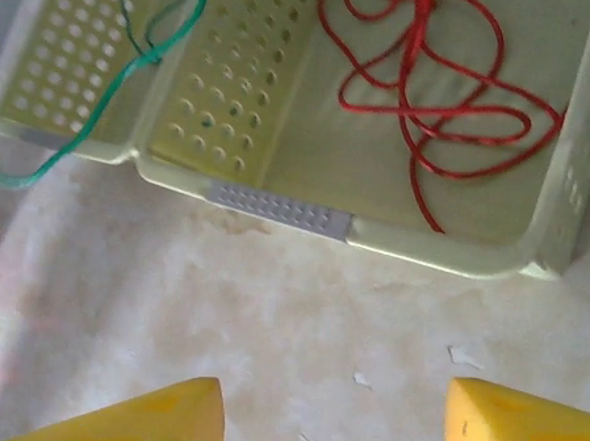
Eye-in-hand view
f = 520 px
Find the left/right offset of the yellow basket @ (235, 124) relative to the tips of the gripper. Report lengths in centimeters.
5.7 to the left
How much further along its pointing direction must the tool tip go to reach the level of the yellow basket @ (235, 124) in centimeters? Number only.
23.3
